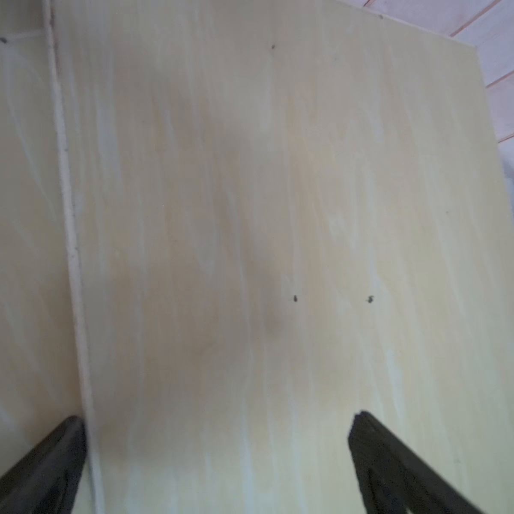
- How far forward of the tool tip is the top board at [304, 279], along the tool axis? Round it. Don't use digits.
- six centimetres
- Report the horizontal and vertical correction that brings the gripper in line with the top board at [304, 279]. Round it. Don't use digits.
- right by four centimetres / up by two centimetres
